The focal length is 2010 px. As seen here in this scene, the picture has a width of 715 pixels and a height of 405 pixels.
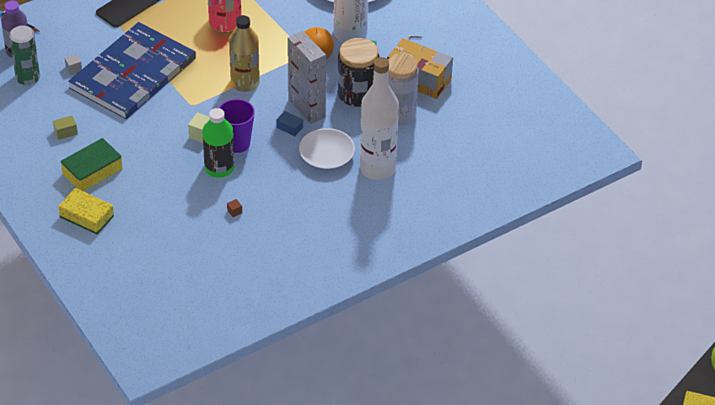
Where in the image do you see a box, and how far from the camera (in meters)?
[307,77], 4.218 meters

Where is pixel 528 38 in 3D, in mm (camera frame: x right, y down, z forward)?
(470, -451, 5525)

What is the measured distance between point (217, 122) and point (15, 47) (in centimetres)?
51.2

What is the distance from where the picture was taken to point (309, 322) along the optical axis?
3.953 meters

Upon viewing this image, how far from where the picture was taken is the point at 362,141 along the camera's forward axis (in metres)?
4.146

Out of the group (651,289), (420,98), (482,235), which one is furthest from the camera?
(651,289)

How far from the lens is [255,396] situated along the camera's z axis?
4673 mm

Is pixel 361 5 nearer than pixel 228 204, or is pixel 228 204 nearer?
pixel 228 204

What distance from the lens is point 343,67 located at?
427.0 centimetres

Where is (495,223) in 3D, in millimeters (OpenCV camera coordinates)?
(283, 42, 4120)

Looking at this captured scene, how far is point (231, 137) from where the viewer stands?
4135mm

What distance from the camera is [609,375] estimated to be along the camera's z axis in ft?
15.531

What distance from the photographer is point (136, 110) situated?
14.178 ft

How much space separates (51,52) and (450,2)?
90.9cm

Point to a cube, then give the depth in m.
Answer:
[234, 207], 4.105 m

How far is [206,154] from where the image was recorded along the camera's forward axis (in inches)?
163.69

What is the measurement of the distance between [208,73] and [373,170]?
18.76 inches

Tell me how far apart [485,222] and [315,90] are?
1.516ft

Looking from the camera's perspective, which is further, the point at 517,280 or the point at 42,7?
the point at 517,280
